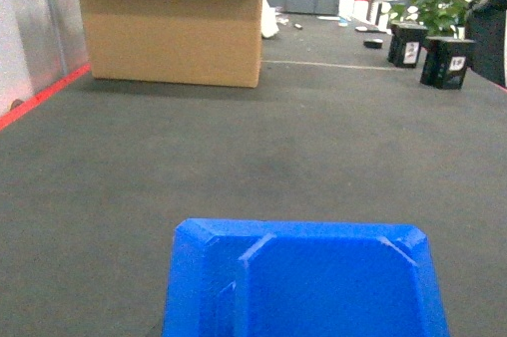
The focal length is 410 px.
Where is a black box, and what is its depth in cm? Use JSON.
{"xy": [449, 55], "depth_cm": 116.0}
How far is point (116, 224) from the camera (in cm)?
53.1
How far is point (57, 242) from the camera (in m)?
0.494
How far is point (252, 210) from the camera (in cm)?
57.4
